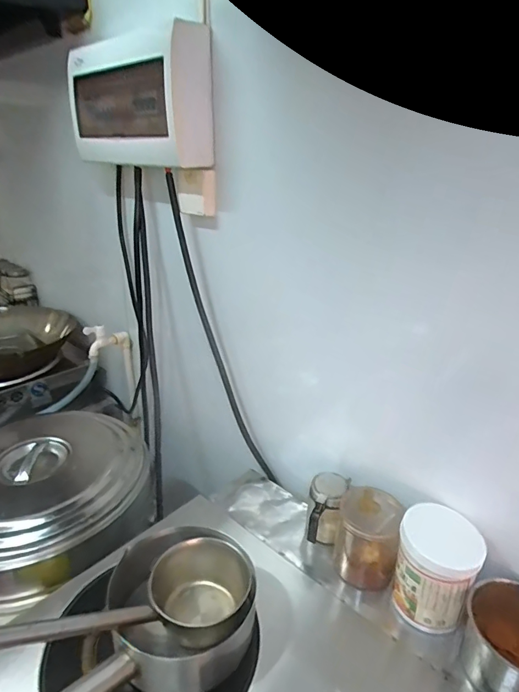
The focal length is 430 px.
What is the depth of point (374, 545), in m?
0.694
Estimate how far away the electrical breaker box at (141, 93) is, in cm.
76.8
